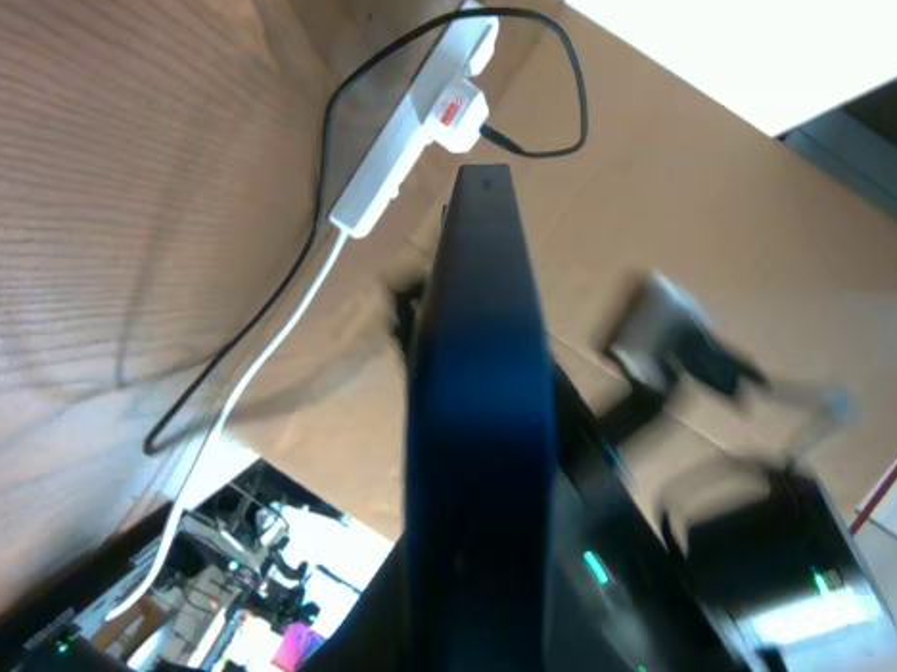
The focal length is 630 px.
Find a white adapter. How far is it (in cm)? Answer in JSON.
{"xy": [437, 115], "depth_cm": 47.6}
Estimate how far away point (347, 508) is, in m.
1.003
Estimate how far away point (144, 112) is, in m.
0.223
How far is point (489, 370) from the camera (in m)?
0.061
